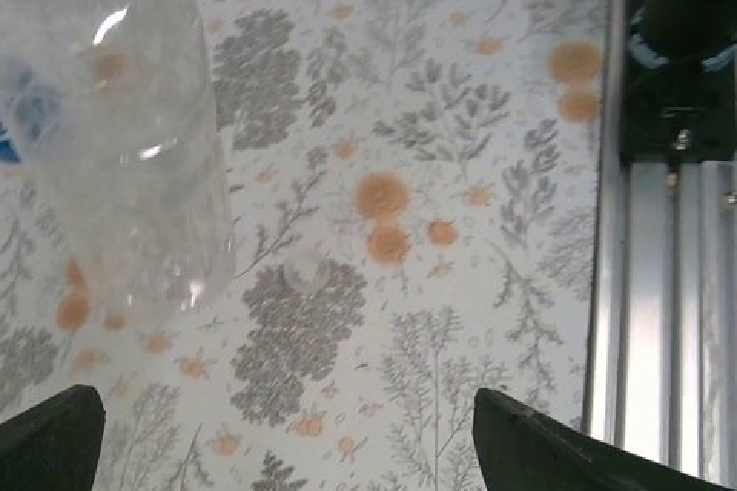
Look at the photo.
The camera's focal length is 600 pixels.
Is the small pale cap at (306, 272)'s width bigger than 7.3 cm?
Nope
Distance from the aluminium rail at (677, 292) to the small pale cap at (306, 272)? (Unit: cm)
24.1 cm
